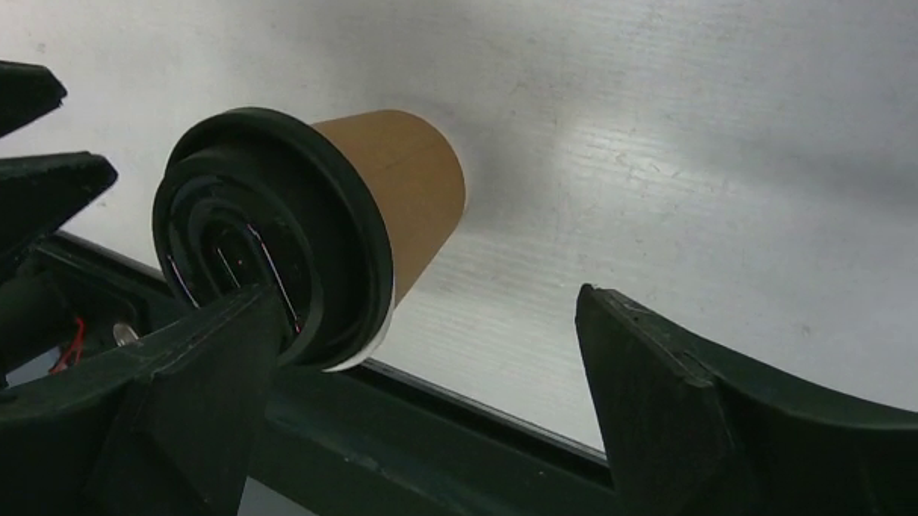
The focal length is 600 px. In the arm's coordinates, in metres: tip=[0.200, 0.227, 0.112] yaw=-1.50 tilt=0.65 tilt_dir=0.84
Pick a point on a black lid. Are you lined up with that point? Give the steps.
Black lid: at (260, 203)
Where the gripper would land if lowered straight down: (551, 146)
Error right in the image ≈ -0.051 m
Error up in the image ≈ 0.008 m (measured in the arm's xy plane; from this camera angle, the point appears below the landing spot)
Image right, in the arm's axes = (cos(yaw), sin(yaw)) = (cos(-1.50), sin(-1.50)) = (0.071, -0.997)
Image up, in the arm's axes = (-sin(yaw), cos(yaw)) = (0.997, 0.071)
Move = error right · image right + error up · image up = -0.051 · (0.071, -0.997) + 0.008 · (0.997, 0.071) = (0.004, 0.051) m
Goal = tip + move = (0.200, 0.227) + (0.004, 0.051) = (0.204, 0.278) m
Distance to move = √(0.004² + 0.051²) = 0.051 m
Lined up (within 0.02 m)? 0.051 ≥ 0.02, so no
